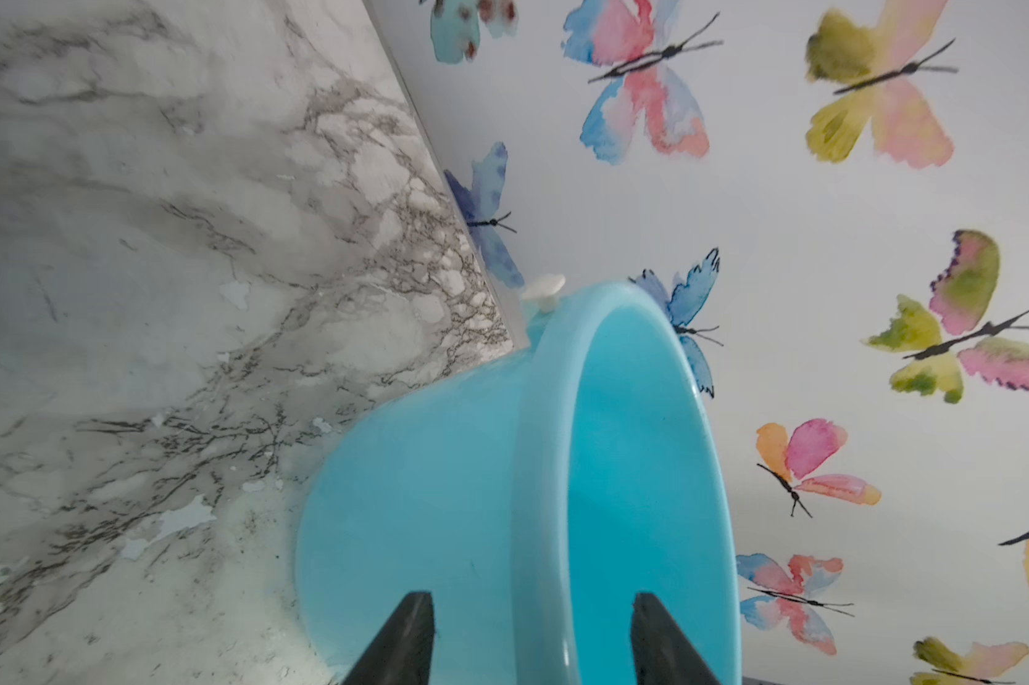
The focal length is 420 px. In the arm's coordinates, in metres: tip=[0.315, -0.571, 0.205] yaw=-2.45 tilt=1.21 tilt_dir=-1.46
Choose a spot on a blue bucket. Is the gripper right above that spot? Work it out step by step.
Blue bucket: pixel (523, 491)
Where the gripper would land: (526, 609)
Gap right in the picture ~ 0.000 m
Gap up in the picture ~ 0.025 m
Picture right, in the arm's axes = (cos(yaw), sin(yaw)) = (cos(-2.45), sin(-2.45)) = (-0.770, -0.638)
Picture up, in the arm's axes = (-sin(yaw), cos(yaw)) = (0.638, -0.770)
Move = gap right * picture right + gap up * picture up = 0.000 * (-0.770, -0.638) + 0.025 * (0.638, -0.770) = (0.016, -0.019) m
Target = tip + move = (0.315, -0.571) + (0.016, -0.019) = (0.331, -0.590) m
Distance to move = sqrt(0.016**2 + (-0.019)**2) = 0.025 m
Lined up (within 0.02 m)? 0.025 >= 0.02, so no
